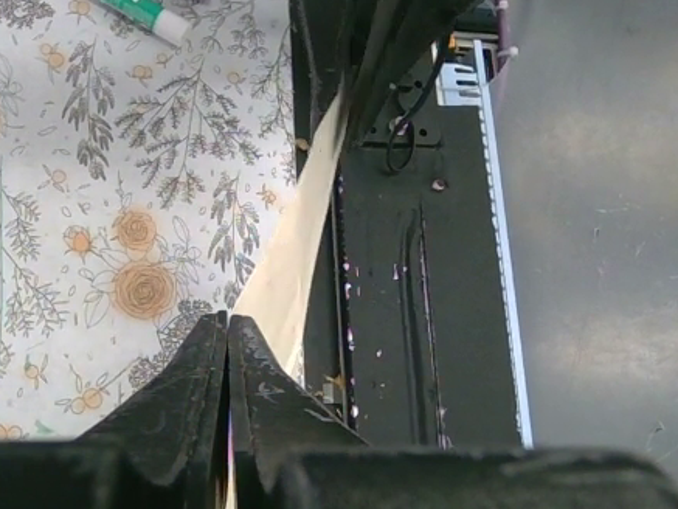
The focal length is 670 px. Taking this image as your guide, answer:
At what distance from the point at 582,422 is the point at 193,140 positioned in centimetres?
34.3

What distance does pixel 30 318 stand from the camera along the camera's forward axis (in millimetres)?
406

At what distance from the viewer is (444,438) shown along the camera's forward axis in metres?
0.469

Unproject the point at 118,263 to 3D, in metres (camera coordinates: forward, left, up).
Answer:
(0.432, 0.148, -0.006)

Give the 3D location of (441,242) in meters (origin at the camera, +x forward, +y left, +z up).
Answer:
(0.504, -0.072, 0.009)

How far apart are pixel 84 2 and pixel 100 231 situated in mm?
178

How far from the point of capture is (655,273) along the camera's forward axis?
55.5 centimetres

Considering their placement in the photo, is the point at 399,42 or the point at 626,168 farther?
the point at 626,168

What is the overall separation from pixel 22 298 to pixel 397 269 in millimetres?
259

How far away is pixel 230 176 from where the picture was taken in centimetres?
47.1

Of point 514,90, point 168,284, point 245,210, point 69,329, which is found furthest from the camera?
point 514,90

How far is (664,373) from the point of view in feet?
1.755

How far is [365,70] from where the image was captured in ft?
0.771

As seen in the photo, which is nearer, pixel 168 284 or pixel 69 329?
pixel 69 329

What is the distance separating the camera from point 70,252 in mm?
424

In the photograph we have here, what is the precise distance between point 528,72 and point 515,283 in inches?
7.04

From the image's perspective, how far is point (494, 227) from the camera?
0.519 metres

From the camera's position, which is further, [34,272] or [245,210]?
[245,210]

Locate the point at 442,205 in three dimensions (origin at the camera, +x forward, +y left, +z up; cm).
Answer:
(51.1, -7.5, 3.6)

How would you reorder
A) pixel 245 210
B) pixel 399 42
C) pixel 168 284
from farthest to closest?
pixel 245 210, pixel 168 284, pixel 399 42

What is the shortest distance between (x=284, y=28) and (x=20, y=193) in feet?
0.771

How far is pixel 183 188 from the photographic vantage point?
18.05 inches

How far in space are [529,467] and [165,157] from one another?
45.2cm
